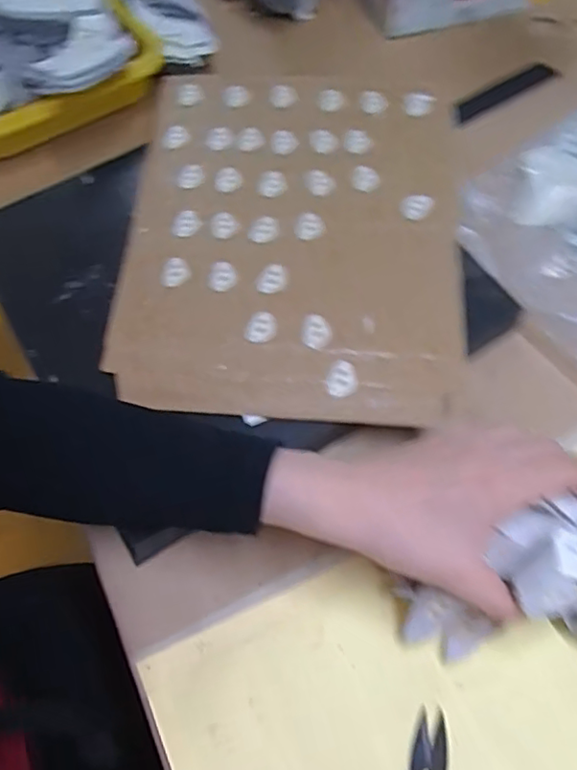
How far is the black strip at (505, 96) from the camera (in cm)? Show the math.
Opposite edges: (455, 118), (551, 67)
Physical size ≈ 9.5 cm
Size in the image = √((551 - 455)² + (118 - 67)²) = 109 px
Focal length ≈ 610 px
Depth = focal length × physical size / size in the image = 610 × 9.5 / 109 = 53.2 cm
